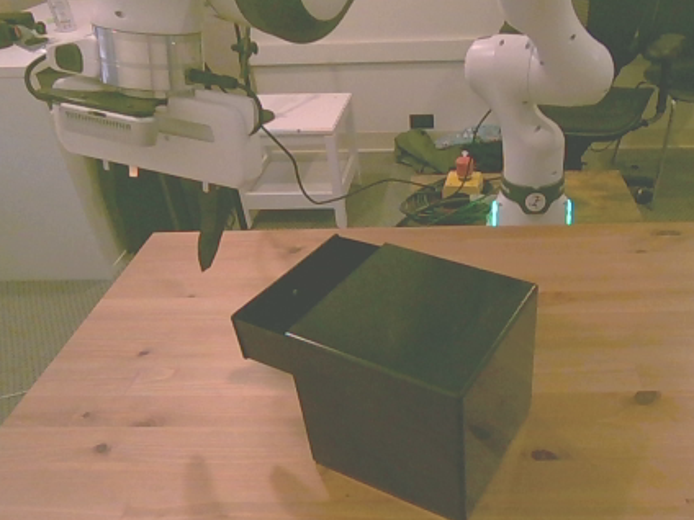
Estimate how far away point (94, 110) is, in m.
0.58
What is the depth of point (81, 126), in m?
0.59
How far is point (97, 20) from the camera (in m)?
0.52
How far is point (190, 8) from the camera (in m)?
0.54
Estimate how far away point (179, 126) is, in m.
0.56
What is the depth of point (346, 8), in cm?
55.4
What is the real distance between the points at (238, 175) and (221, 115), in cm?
5.3
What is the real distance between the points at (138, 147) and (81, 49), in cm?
9.0
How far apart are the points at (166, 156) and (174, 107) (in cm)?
4.7
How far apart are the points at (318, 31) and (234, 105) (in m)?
0.10
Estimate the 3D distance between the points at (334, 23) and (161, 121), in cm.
17.7
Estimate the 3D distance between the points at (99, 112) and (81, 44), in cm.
6.4
